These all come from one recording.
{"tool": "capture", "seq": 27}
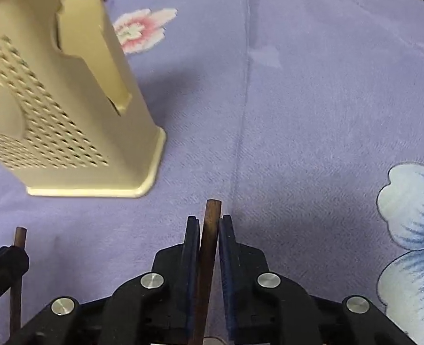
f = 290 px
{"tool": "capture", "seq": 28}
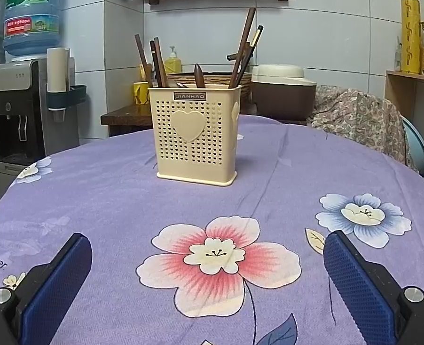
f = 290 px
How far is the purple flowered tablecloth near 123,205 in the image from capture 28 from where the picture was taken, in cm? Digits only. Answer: 39.9
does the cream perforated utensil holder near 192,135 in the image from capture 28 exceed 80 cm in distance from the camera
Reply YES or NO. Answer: NO
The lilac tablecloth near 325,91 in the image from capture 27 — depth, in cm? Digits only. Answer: 20.5
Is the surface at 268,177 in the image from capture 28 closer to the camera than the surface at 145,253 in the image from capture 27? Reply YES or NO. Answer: NO
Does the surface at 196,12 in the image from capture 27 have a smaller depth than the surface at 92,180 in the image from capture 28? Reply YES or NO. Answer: YES
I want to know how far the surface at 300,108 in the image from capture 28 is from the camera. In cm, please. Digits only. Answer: 92.8
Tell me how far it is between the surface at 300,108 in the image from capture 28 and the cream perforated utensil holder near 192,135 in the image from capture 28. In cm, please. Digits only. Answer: 60.2
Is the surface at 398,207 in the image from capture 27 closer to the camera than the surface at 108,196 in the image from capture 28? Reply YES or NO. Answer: YES
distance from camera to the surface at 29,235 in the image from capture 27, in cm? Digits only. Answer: 19.6
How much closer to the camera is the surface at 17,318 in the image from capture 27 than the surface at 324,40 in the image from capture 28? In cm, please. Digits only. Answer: 109.4
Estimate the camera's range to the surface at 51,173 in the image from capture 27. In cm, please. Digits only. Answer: 18.9
